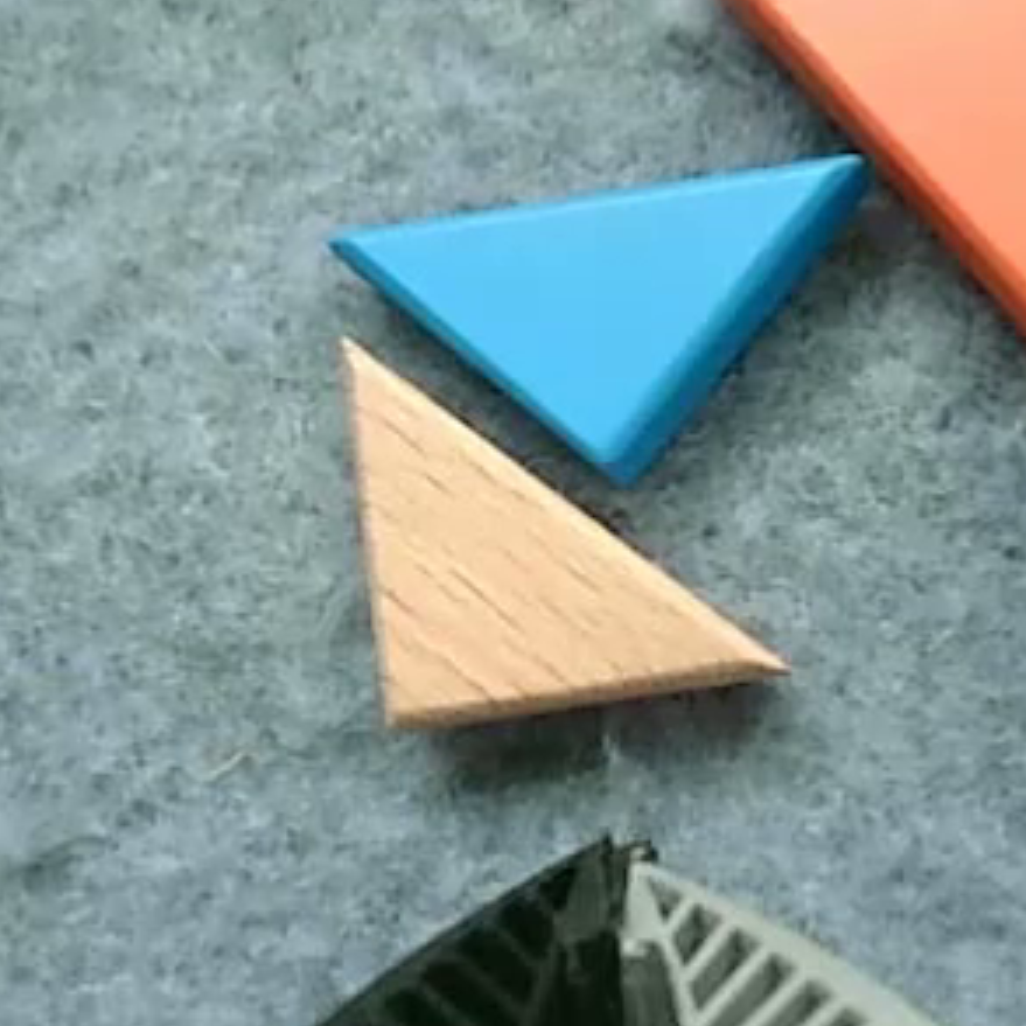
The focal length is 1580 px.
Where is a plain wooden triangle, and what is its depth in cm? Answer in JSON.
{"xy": [505, 569], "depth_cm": 13.3}
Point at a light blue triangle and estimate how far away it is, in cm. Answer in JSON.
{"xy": [607, 292], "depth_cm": 13.4}
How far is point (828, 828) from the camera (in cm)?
13.7
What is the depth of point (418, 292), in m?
0.137
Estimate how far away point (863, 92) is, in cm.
13.2
